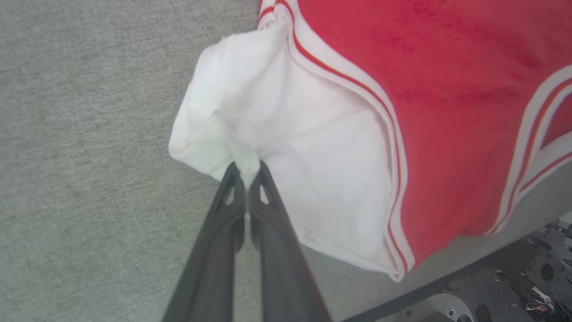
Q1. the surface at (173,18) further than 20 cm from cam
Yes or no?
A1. No

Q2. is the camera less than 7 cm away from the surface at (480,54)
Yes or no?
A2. No

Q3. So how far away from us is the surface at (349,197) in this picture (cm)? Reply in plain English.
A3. That's 14.1 cm.

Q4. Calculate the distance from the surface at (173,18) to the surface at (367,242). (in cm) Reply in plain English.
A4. approx 14.9 cm

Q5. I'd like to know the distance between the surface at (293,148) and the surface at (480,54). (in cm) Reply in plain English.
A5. Straight line: 12.5 cm.

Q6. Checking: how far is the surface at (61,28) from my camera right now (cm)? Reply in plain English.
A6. Estimated at 11.7 cm.

